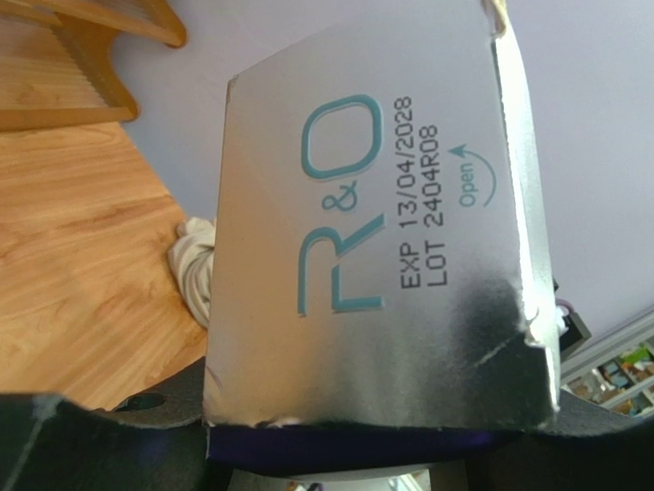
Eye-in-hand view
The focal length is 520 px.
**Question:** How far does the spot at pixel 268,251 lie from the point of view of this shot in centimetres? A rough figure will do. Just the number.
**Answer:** 8

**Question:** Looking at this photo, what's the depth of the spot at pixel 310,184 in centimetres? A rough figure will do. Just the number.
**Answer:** 9

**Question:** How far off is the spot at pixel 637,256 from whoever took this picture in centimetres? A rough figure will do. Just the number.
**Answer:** 78

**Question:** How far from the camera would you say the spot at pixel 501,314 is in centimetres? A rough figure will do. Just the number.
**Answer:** 7

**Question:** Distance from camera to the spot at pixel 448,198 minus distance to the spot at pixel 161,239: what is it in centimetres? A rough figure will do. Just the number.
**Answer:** -65

